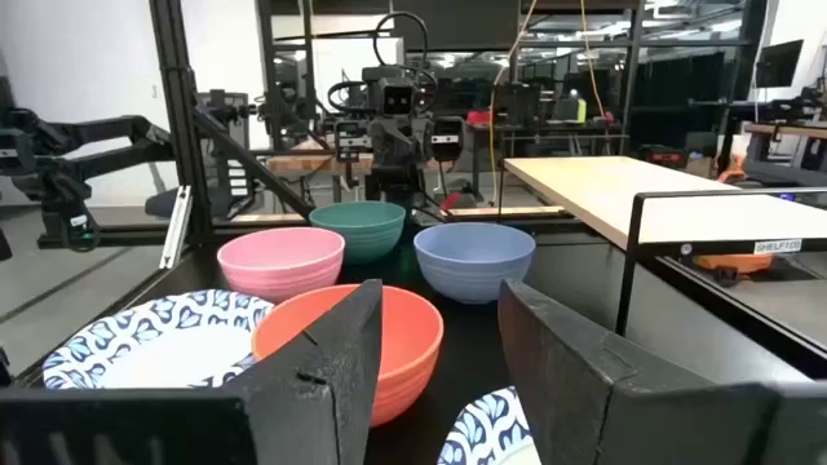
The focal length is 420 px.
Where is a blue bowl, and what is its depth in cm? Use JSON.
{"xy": [463, 243], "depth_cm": 58.6}
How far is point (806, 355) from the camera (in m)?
0.387
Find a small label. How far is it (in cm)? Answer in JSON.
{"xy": [785, 246], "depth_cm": 28.6}
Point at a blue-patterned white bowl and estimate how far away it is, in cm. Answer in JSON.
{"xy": [173, 342], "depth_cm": 42.4}
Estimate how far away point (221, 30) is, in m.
3.393
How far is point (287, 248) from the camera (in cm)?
57.7
